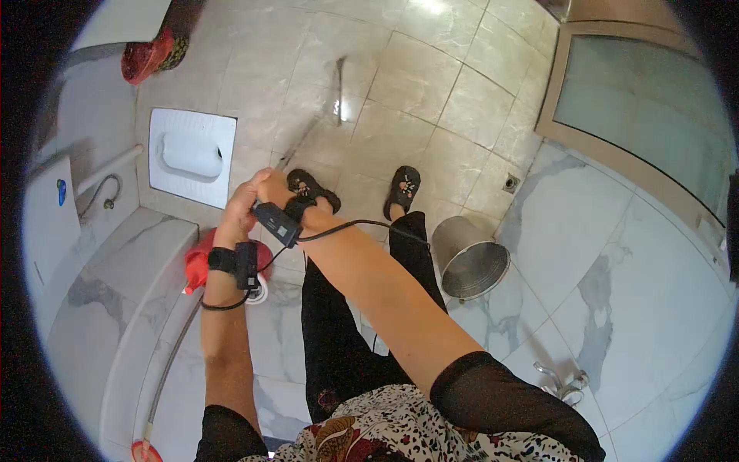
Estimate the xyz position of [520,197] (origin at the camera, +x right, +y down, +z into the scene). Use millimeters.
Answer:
(676, -157, 1042)

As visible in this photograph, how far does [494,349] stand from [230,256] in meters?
1.129

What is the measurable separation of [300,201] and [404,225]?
1.616 ft

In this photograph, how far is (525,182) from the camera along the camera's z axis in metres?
1.008

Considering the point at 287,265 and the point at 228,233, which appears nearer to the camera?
the point at 228,233

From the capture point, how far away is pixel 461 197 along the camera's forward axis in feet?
3.486

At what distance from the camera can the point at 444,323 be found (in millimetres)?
229

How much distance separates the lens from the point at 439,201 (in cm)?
105.6

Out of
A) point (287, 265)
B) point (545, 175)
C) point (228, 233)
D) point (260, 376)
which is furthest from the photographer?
point (287, 265)

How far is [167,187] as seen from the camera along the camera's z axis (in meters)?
0.811

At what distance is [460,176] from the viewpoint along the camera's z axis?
1002 millimetres

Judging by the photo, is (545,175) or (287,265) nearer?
(545,175)

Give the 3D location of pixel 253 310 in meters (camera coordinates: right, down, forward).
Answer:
(-0.638, 0.396, 0.981)

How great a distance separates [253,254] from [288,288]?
95.5 cm

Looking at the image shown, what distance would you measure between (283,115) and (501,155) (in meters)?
0.940

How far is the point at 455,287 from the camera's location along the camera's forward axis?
1.042 metres

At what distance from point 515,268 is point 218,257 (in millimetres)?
1098

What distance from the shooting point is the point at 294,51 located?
2.079ft

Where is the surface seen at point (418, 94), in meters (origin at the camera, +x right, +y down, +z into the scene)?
(0.128, -0.505, 0.783)

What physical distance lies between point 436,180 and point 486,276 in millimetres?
497

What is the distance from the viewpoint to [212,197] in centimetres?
88.5

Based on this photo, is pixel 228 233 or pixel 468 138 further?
pixel 468 138

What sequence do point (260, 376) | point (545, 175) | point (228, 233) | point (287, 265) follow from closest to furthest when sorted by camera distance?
point (228, 233), point (260, 376), point (545, 175), point (287, 265)
